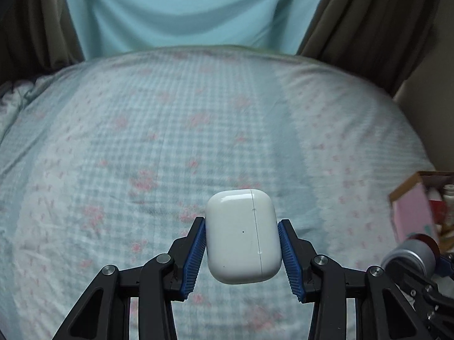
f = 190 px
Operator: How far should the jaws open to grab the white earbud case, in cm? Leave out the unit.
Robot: 4.2
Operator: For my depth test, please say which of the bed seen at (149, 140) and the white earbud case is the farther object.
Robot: bed
